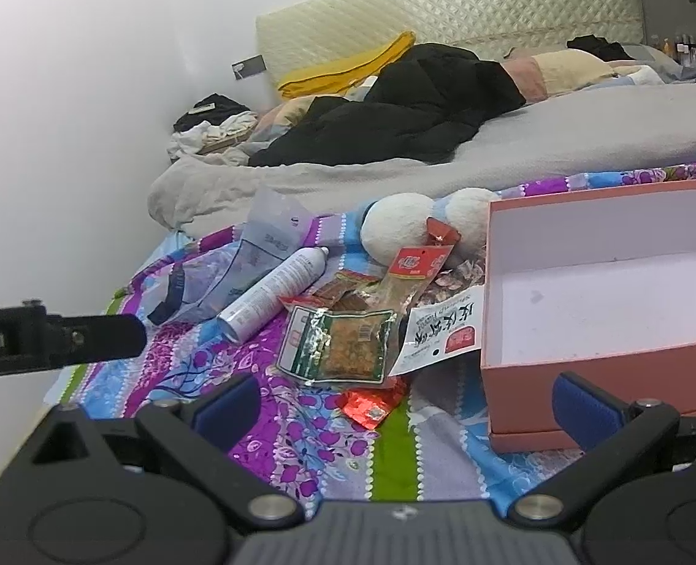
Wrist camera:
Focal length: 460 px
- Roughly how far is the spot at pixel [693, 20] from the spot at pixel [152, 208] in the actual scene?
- roughly 250.5 centimeters
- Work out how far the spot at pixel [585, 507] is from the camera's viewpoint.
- Depth: 5.4 centimeters.
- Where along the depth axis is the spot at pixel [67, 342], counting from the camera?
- It's about 13.6 centimeters away.
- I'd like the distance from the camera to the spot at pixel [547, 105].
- The depth is 99.2 centimeters.
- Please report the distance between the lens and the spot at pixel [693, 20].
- It's 145.9 centimeters away.
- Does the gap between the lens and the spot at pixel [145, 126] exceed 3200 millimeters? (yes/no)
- no
